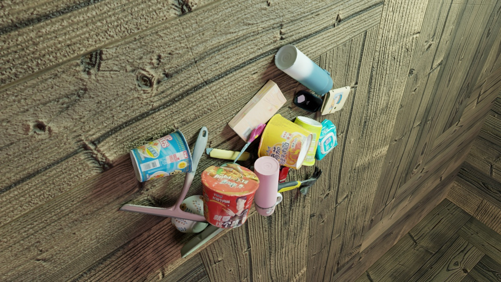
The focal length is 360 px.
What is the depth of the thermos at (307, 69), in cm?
93.5
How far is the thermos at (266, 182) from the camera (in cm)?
98.6
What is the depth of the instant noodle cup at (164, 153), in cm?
76.3
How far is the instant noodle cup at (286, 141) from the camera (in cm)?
97.7
